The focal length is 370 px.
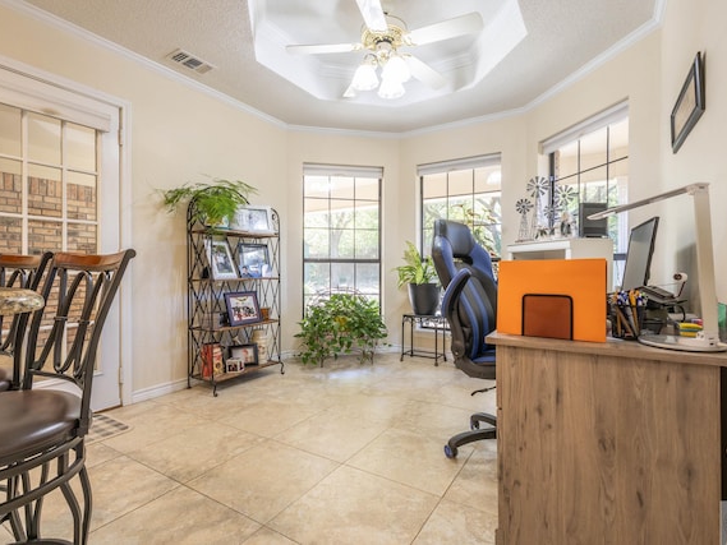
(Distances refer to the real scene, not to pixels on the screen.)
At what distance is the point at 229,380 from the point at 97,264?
2.30 m

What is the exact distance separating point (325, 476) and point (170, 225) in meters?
2.26

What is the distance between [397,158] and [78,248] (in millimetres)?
3210

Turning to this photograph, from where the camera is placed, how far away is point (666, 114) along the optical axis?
7.19ft

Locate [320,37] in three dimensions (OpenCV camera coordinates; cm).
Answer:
(-35, -187, 291)

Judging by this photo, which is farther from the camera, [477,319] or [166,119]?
[166,119]

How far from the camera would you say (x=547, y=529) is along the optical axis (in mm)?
1127

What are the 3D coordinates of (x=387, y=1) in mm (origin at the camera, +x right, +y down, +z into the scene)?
(168, -1877, 2545)

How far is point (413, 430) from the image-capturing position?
7.48ft

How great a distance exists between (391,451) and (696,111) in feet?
6.71

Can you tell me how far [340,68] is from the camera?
3.37m

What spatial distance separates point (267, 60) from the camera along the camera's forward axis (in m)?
2.88

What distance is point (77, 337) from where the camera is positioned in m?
1.10

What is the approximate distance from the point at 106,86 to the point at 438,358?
372 cm

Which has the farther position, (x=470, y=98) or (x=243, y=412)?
(x=470, y=98)

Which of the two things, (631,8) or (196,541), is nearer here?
(196,541)

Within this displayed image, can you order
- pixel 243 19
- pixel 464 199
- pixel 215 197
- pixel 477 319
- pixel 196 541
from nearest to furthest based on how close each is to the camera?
pixel 196 541, pixel 477 319, pixel 243 19, pixel 215 197, pixel 464 199

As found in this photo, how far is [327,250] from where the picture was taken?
4274 mm

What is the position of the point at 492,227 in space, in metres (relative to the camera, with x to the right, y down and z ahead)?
(1.36, -0.47, 3.87)

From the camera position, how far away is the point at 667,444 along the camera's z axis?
98 cm

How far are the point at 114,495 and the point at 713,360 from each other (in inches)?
87.3

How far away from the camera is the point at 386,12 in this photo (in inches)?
102

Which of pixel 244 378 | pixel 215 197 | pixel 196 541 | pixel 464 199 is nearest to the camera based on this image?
pixel 196 541
